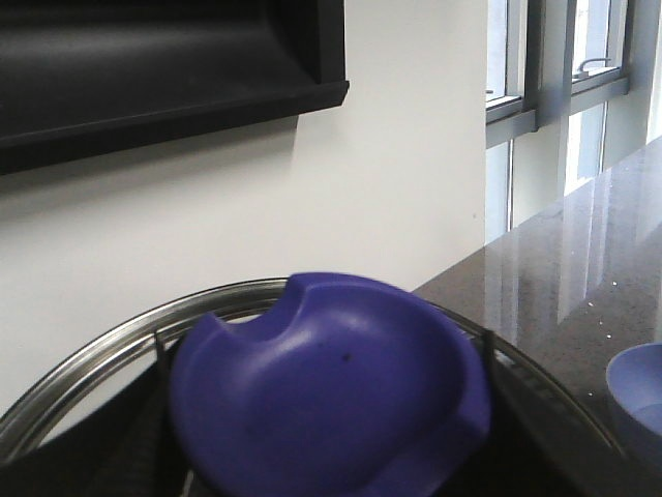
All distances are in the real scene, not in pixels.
Euclidean distance the point at (328, 98) to the point at (326, 19) - 68 millimetres
further back: the point at (380, 171) or the point at (328, 98) - the point at (380, 171)
spatial distance the point at (595, 459) to the point at (472, 37) - 751 millimetres
